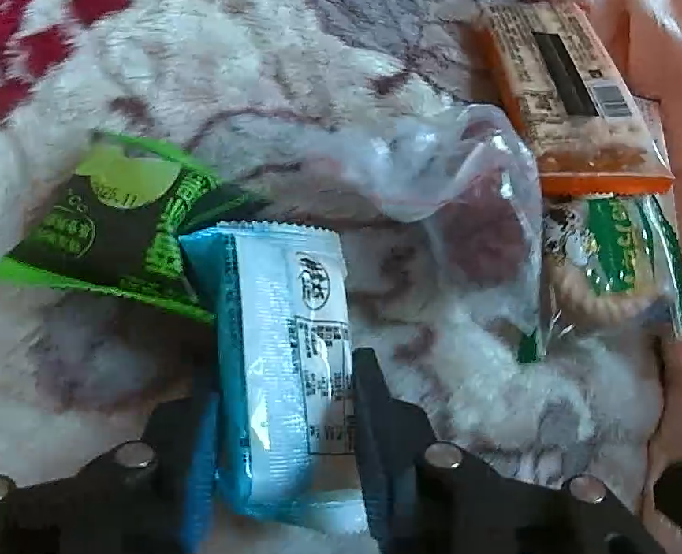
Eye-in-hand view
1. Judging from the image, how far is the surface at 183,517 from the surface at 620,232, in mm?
~161 millimetres
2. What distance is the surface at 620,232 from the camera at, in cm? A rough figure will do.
~15 centimetres
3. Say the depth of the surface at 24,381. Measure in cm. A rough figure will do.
~11 centimetres
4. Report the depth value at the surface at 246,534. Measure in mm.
~123 millimetres
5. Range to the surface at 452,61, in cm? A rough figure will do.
~20 centimetres
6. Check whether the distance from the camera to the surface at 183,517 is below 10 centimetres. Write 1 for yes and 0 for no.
1
